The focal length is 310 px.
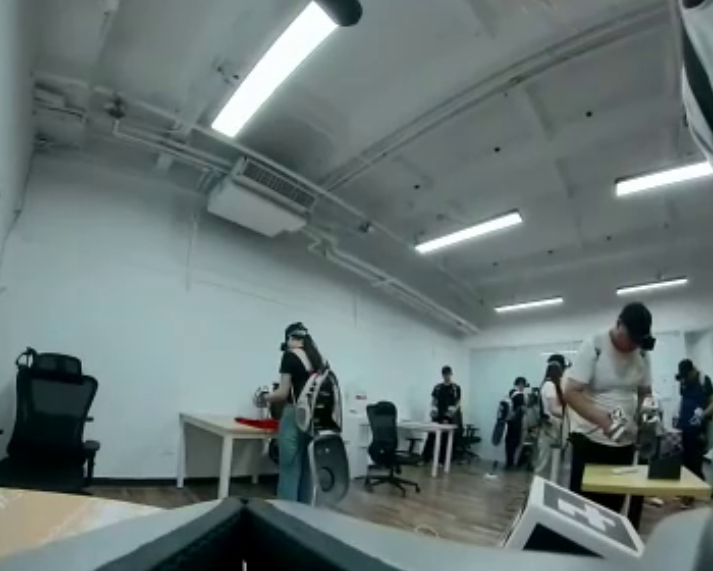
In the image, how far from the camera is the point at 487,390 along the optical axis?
6.660m

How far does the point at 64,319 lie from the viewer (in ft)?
5.851

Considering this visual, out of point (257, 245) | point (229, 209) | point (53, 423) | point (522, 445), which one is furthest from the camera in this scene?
point (522, 445)

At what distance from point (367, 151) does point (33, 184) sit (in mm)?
3281

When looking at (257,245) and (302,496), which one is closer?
(302,496)

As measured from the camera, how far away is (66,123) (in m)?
1.781

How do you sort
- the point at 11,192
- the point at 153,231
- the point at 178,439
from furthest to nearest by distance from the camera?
the point at 153,231 > the point at 178,439 > the point at 11,192

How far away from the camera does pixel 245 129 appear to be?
2.852 m

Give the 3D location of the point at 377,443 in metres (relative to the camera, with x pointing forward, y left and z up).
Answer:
(3.451, -0.342, -1.836)

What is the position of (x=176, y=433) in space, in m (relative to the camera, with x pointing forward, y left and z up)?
(2.318, 1.647, -1.396)

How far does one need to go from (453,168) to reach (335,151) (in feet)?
4.763

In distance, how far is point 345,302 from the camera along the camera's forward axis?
4.642 m

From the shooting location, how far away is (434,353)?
6.547 m

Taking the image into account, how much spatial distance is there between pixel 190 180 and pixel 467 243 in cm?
440.4

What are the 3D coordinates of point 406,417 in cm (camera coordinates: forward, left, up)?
(531.3, -97.6, -226.1)

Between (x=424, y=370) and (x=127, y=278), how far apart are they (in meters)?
5.404

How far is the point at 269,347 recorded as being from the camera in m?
3.428

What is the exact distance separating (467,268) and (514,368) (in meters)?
2.334

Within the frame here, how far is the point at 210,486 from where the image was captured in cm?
236.6

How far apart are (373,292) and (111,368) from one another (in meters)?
4.060

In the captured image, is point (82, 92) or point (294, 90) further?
point (294, 90)

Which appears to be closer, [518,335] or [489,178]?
[489,178]

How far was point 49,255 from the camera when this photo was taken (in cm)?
179.6
